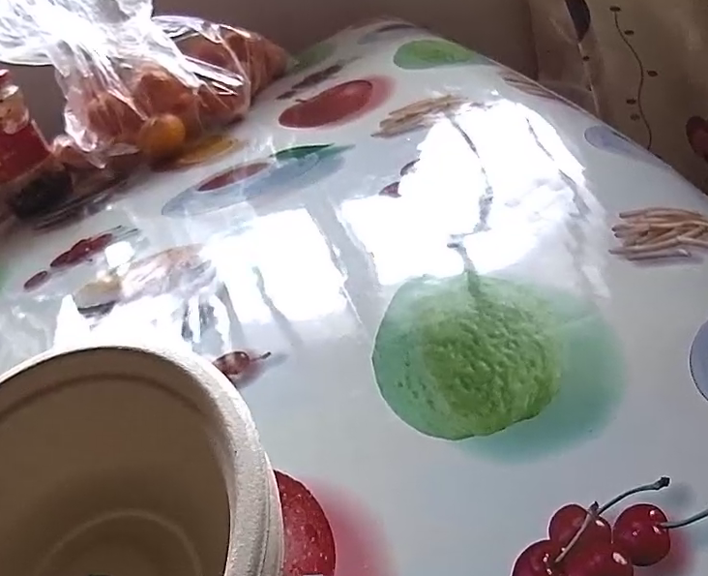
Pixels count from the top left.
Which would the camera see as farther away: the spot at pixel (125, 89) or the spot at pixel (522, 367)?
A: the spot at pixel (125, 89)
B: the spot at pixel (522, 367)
A
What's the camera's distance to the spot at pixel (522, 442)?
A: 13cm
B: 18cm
B
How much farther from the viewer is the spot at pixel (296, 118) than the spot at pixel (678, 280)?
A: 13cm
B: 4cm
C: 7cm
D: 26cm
D
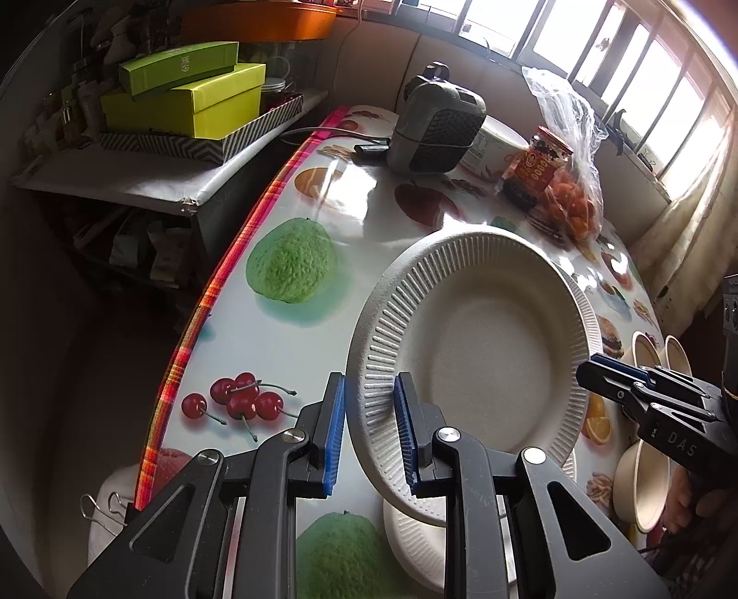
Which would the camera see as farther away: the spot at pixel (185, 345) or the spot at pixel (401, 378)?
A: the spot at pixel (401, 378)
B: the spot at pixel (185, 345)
B
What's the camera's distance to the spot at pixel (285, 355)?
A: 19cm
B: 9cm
A
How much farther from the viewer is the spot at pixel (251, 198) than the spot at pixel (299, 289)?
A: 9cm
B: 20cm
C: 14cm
B
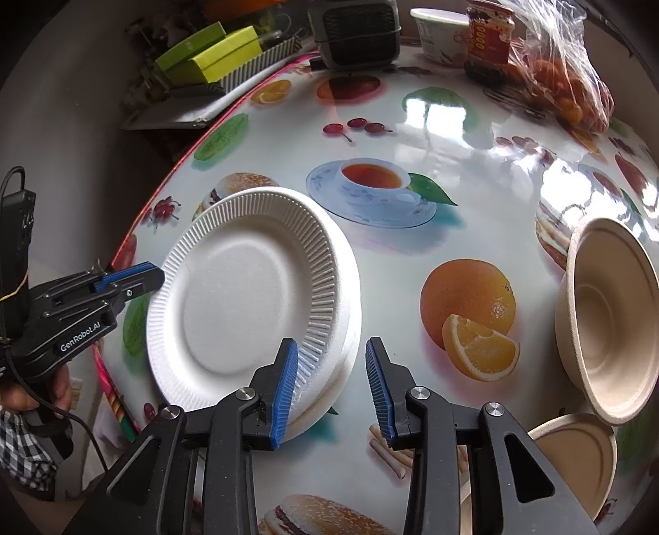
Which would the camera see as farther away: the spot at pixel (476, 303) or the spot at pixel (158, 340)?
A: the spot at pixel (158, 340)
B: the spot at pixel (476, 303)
A
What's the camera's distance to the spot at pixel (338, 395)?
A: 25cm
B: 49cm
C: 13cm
C
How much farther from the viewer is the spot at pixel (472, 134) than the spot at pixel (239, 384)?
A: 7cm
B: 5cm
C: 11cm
B
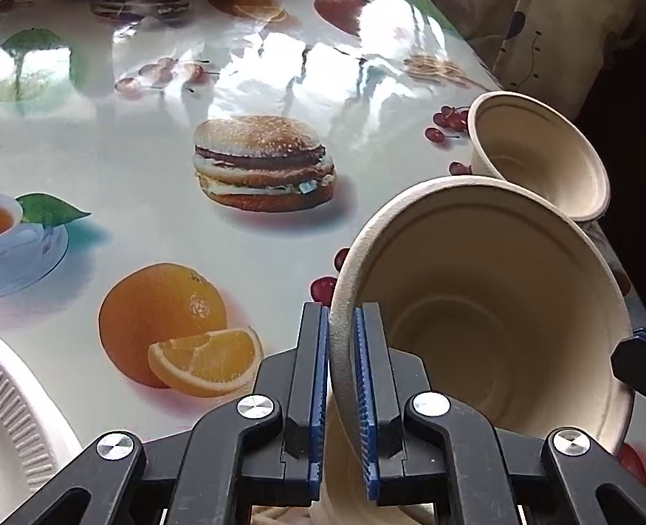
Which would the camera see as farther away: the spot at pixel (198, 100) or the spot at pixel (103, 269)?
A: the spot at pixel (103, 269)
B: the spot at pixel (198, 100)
B
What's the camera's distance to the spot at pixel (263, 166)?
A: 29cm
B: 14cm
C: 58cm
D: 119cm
A
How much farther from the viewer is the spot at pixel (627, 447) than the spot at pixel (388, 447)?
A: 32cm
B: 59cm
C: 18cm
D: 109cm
C
